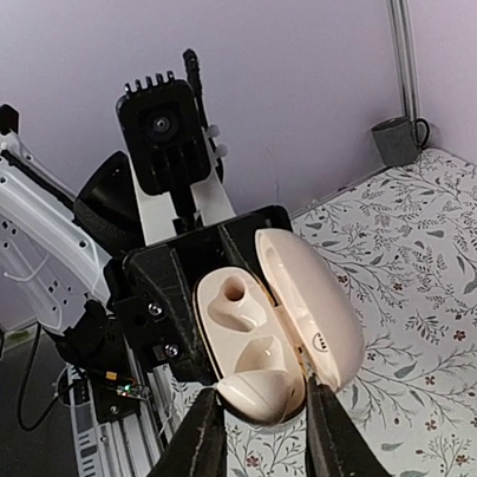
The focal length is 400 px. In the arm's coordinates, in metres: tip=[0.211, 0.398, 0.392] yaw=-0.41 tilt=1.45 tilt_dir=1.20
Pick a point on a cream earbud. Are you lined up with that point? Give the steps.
Cream earbud: at (259, 393)
Going straight down, the gripper lands at: (264, 402)
Gap right in the picture: about 0.002 m
Gap up in the picture: about -0.004 m
Picture right, in the arm's axes = (cos(yaw), sin(yaw)) = (cos(-0.41), sin(-0.41)) = (0.917, -0.399)
Picture up, in the arm's axes = (-sin(yaw), cos(yaw)) = (0.399, 0.917)
Move = gap right * picture right + gap up * picture up = 0.002 * (0.917, -0.399) + (-0.004) * (0.399, 0.917) = (0.000, -0.004) m
Target = tip + move = (0.211, 0.398) + (0.000, -0.004) = (0.211, 0.394) m
Length of the move = sqrt(0.000^2 + (-0.004)^2) = 0.004 m
Lined up (within 0.02 m)? 0.004 < 0.02, so yes
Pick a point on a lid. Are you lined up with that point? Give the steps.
Lid: at (306, 287)
Going straight down, the gripper lands at: (264, 402)
Gap right in the picture: about 0.015 m
Gap up in the picture: about 0.023 m
Picture right, in the arm's axes = (cos(yaw), sin(yaw)) = (cos(-0.41), sin(-0.41)) = (0.917, -0.399)
Picture up, in the arm's axes = (-sin(yaw), cos(yaw)) = (0.399, 0.917)
Move = gap right * picture right + gap up * picture up = 0.015 * (0.917, -0.399) + 0.023 * (0.399, 0.917) = (0.023, 0.015) m
Target = tip + move = (0.211, 0.398) + (0.023, 0.015) = (0.234, 0.413) m
Length of the move = sqrt(0.023^2 + 0.015^2) = 0.027 m
Lined up (within 0.02 m)? 0.027 >= 0.02, so no
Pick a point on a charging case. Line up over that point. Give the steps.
Charging case: at (255, 327)
Going straight down, the gripper lands at: (264, 402)
Gap right in the picture: about -0.002 m
Gap up in the picture: about 0.024 m
Picture right, in the arm's axes = (cos(yaw), sin(yaw)) = (cos(-0.41), sin(-0.41)) = (0.917, -0.399)
Picture up, in the arm's axes = (-sin(yaw), cos(yaw)) = (0.399, 0.917)
Move = gap right * picture right + gap up * picture up = -0.002 * (0.917, -0.399) + 0.024 * (0.399, 0.917) = (0.008, 0.023) m
Target = tip + move = (0.211, 0.398) + (0.008, 0.023) = (0.219, 0.421) m
Length of the move = sqrt(0.008^2 + 0.023^2) = 0.024 m
Lined up before the move (within 0.02 m)? 0.024 >= 0.02, so no
